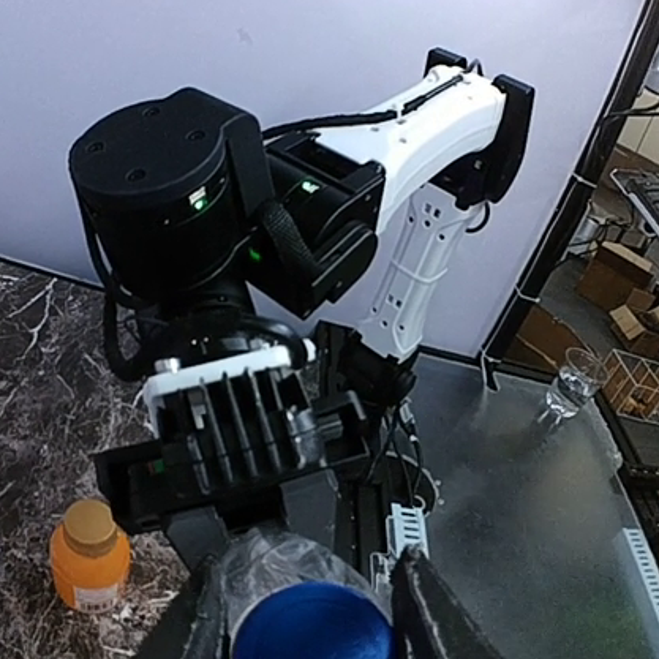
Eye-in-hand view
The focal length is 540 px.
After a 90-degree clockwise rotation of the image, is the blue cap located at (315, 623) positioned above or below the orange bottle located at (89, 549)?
below

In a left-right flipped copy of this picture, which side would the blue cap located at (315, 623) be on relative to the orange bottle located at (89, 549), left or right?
left

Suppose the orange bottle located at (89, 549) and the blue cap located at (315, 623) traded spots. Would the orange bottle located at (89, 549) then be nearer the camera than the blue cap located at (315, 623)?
yes

